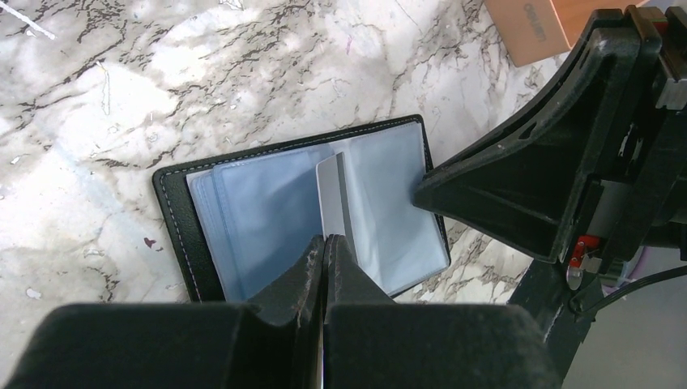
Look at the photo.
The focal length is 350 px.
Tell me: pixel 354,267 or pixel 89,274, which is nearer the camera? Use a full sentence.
Comparing pixel 354,267 with pixel 89,274, the nearer to the camera is pixel 354,267.
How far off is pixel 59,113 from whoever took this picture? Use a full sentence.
Along the camera's viewing axis, pixel 59,113 is 5.0 inches out.
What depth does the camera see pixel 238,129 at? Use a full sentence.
The camera sees pixel 238,129 at a depth of 6.4 inches.
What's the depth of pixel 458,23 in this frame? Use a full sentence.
Looking through the camera, pixel 458,23 is about 9.9 inches away.
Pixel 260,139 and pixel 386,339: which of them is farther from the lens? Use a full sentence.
Between pixel 260,139 and pixel 386,339, the more distant from the lens is pixel 260,139.
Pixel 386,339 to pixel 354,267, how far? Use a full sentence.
In the real scene, pixel 386,339 and pixel 354,267 are separated by 2.9 inches, point to point.
